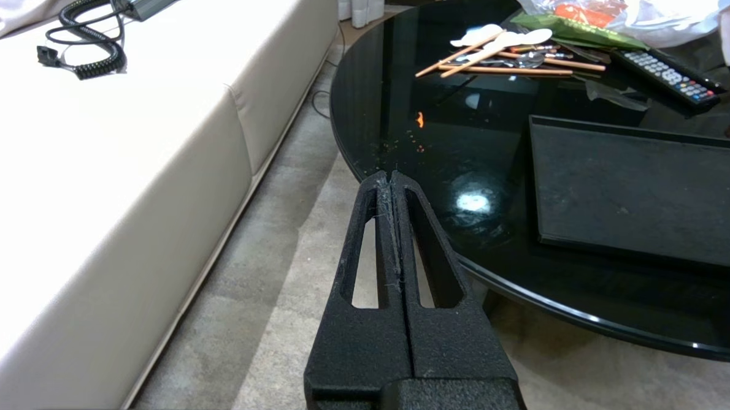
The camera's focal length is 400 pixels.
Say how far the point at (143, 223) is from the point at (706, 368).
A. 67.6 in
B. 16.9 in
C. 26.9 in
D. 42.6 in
D.

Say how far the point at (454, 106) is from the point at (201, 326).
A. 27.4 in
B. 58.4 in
A.

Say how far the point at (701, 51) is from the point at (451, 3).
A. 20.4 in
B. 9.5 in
A.

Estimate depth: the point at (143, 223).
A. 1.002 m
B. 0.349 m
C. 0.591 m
C.

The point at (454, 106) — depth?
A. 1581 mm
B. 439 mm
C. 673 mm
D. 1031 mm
C.

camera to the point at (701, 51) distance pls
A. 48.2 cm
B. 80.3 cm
B.

